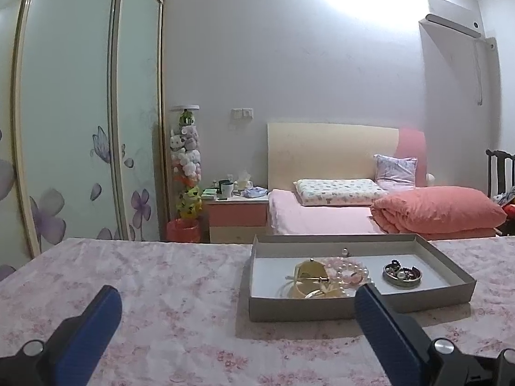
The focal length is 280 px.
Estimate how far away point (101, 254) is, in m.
0.502
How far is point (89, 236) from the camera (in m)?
1.259
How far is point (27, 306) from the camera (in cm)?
30.8
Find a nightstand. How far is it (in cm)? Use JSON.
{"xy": [238, 220], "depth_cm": 210.6}
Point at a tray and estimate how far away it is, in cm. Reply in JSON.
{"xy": [430, 262], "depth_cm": 41.2}
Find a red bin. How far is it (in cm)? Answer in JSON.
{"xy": [182, 230], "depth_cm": 203.6}
